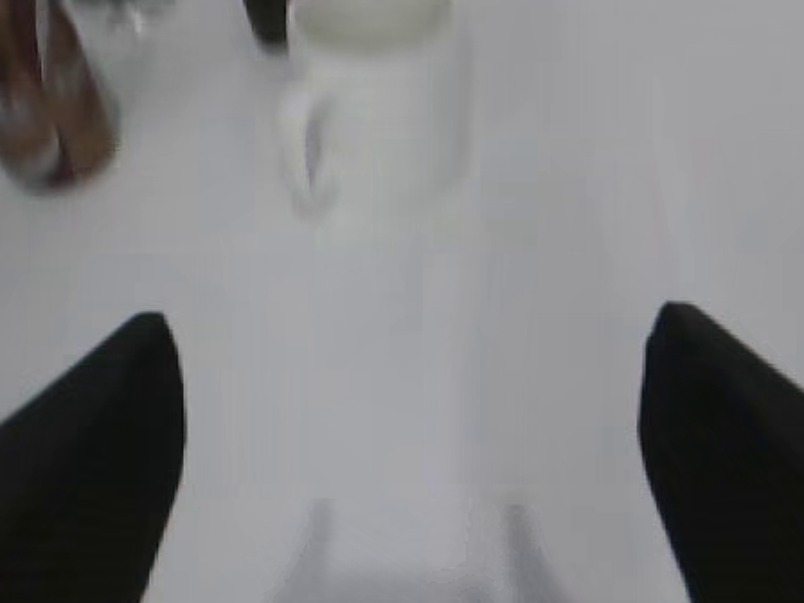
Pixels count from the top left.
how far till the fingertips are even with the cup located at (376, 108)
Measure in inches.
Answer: 10.6 inches
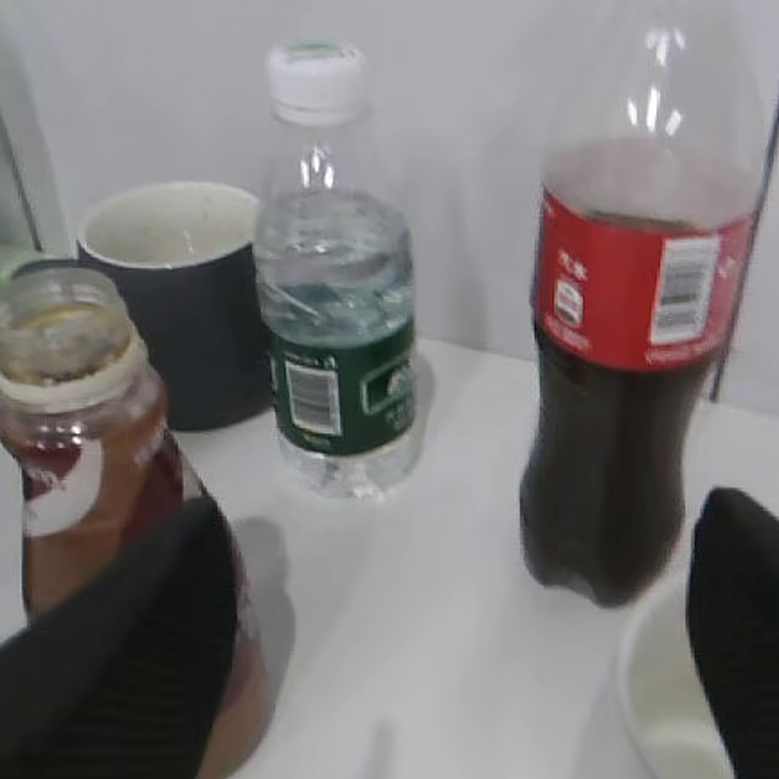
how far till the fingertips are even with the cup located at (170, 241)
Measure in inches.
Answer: 11.9 inches
